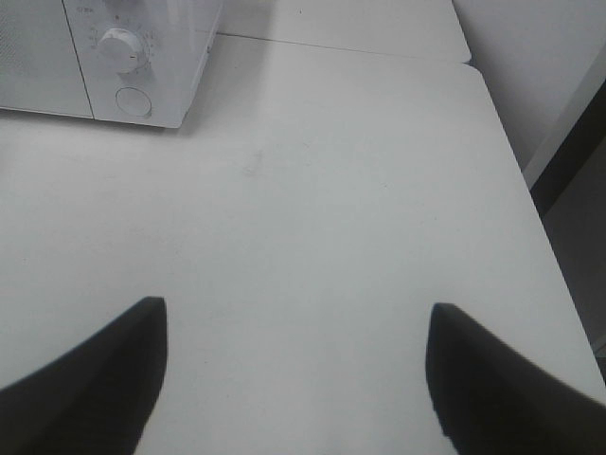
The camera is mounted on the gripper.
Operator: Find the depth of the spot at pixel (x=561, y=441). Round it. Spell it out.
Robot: seven centimetres
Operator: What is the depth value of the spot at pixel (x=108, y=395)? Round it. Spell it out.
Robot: eight centimetres
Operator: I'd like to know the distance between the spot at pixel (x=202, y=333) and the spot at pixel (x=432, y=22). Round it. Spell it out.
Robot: sixty-three centimetres
